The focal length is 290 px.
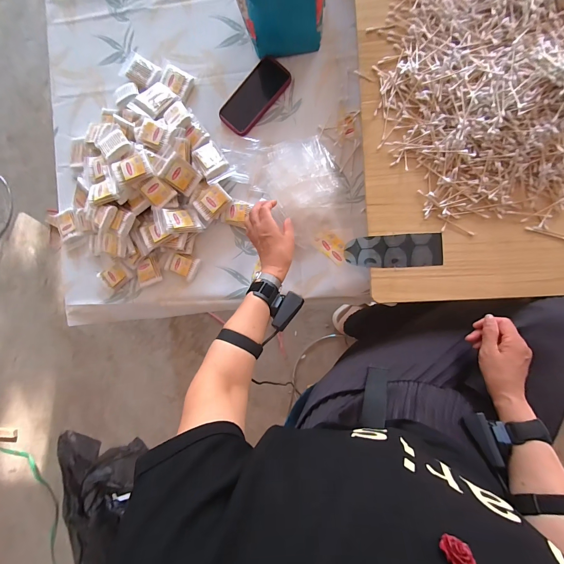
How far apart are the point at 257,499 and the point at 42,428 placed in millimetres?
1590

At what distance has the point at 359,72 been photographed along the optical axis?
1.859ft

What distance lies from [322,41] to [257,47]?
0.146 metres

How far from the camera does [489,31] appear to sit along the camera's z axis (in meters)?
0.507

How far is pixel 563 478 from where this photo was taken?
364 mm

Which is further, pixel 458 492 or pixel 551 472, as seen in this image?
pixel 551 472

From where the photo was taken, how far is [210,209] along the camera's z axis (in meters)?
0.616

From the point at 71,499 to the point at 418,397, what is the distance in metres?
1.590

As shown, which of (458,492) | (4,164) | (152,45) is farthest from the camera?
(4,164)

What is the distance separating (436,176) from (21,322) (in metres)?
1.665

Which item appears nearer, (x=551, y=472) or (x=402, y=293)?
(x=551, y=472)

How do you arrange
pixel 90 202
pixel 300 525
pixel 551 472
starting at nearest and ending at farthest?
pixel 300 525 < pixel 551 472 < pixel 90 202

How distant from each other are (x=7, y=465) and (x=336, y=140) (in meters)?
1.899

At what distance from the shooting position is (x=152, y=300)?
25.94 inches

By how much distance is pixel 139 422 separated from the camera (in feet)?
4.018

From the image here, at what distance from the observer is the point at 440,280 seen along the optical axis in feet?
1.751

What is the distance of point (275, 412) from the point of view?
1139 mm

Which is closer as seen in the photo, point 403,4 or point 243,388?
point 243,388

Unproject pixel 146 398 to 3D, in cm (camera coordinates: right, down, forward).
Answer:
(-58.3, 50.1, 122.8)

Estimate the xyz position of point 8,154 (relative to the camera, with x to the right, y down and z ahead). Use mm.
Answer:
(-1178, -549, 1236)

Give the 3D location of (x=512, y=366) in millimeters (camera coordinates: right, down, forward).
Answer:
(354, 130, 440)

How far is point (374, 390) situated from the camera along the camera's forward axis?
0.440 meters

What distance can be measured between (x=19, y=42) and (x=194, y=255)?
5.149ft
